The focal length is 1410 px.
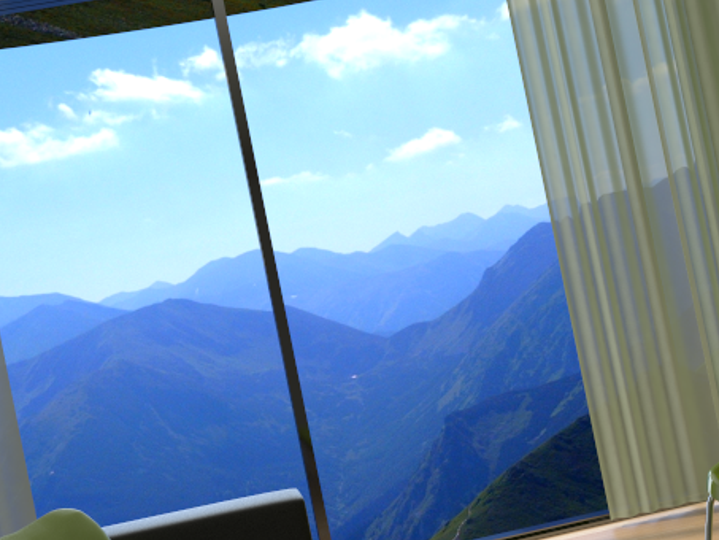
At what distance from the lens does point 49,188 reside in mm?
11371

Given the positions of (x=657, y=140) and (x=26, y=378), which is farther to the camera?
(x=26, y=378)

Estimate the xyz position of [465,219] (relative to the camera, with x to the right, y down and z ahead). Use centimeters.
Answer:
(88, -41, 1166)

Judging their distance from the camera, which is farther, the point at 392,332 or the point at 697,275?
the point at 392,332

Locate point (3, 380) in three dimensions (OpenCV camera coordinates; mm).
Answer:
(-1296, 403, 5161)

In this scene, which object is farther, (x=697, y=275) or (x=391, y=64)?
(x=391, y=64)

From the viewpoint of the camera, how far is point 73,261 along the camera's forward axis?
11365 millimetres

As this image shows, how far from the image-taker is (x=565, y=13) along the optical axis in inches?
217

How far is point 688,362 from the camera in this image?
5.47m

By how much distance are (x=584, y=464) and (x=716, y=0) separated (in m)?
6.49

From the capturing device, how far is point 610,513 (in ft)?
17.7

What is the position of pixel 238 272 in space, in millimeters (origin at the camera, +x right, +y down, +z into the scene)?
(-990, 21, 11614)

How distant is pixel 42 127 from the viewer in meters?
11.4

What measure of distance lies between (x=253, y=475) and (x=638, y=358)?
257 inches

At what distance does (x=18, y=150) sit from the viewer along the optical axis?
11.3 metres

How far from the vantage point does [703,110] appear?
18.3 feet

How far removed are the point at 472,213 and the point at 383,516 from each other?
8.59 feet

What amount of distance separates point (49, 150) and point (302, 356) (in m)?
2.63

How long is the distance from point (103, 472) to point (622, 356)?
673cm

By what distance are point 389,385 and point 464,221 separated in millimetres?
1491

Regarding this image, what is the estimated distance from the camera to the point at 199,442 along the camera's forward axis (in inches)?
451
